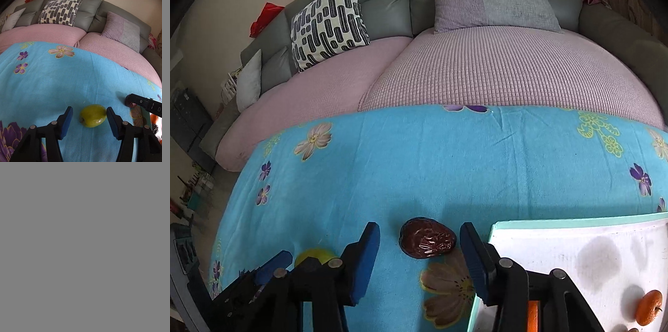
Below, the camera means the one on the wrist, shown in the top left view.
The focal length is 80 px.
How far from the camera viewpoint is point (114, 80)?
0.21 meters

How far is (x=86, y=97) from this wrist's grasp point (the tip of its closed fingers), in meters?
0.03

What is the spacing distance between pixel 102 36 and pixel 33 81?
1.898 ft

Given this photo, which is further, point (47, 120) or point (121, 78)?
point (121, 78)

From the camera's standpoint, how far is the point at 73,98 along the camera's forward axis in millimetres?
146

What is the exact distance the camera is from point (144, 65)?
1.263ft

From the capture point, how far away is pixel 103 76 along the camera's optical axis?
0.667ft

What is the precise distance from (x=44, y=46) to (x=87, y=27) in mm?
668

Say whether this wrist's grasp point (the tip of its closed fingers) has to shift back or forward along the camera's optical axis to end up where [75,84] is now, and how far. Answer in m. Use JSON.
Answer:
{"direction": "forward", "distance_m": 0.042}

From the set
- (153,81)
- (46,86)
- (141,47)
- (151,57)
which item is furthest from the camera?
(141,47)

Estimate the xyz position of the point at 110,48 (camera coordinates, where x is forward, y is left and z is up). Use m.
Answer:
(0.380, -0.160, 0.189)

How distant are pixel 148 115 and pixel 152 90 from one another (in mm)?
209

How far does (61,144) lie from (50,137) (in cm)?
5.9

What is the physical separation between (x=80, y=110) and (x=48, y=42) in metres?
0.28

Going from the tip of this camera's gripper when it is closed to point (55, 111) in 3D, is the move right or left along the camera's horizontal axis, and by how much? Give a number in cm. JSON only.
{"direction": "left", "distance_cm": 5.8}

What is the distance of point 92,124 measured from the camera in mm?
100

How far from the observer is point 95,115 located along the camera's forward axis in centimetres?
10.4

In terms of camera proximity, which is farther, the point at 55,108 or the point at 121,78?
the point at 121,78

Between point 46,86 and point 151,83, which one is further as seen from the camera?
point 151,83

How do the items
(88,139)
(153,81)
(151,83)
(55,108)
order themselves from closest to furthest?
(88,139) → (55,108) → (151,83) → (153,81)

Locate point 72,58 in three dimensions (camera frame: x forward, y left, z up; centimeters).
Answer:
(22.3, 2.7, 6.7)

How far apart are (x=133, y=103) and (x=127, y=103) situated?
1.6 centimetres

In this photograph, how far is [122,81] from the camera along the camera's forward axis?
21.6 centimetres

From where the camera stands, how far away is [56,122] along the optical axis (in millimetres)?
73

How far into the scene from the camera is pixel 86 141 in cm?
9.7

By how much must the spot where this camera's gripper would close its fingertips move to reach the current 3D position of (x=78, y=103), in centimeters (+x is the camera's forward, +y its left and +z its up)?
(1.5, 1.9, 0.3)

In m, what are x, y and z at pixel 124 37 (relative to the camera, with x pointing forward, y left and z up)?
(0.507, -0.359, 0.389)
